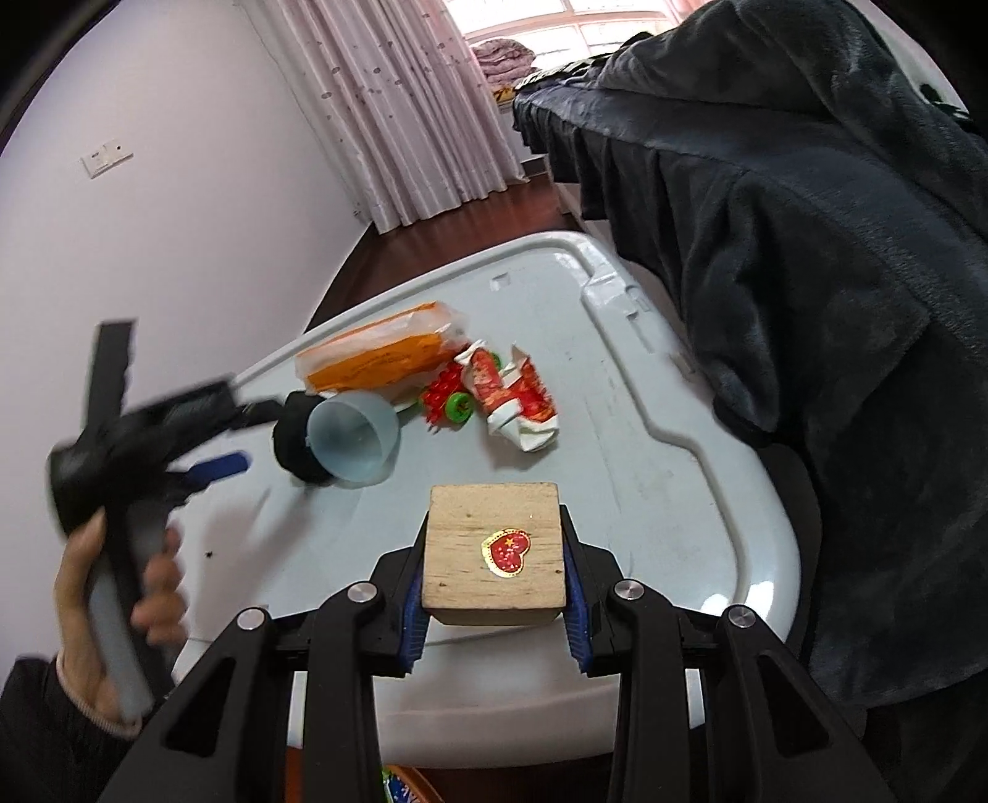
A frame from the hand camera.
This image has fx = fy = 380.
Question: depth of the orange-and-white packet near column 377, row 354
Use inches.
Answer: Around 9.1 in.

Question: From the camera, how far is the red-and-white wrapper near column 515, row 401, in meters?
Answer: Close to 0.209 m.

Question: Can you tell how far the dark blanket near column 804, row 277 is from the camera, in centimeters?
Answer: Maybe 11.7 cm.

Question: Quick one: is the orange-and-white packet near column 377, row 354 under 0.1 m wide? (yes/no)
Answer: yes

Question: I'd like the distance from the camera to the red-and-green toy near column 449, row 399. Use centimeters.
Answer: About 25.5 cm from the camera.

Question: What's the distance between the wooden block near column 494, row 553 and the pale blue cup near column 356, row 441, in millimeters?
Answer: Roughly 198 mm in a straight line.

